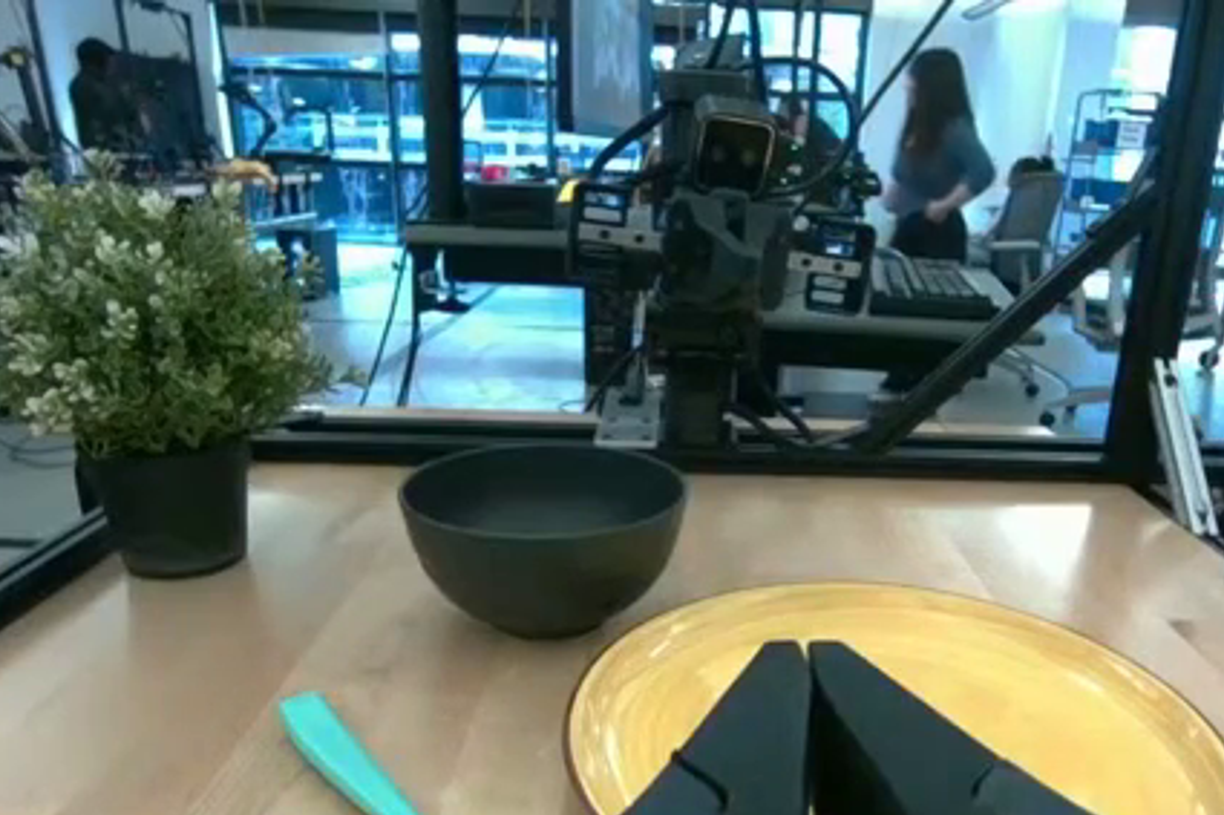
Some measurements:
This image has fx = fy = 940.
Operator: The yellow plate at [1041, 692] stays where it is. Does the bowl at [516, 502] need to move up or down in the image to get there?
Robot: down
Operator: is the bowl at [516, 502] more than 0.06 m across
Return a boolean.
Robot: true
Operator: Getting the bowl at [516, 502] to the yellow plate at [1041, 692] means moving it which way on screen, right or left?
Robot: right
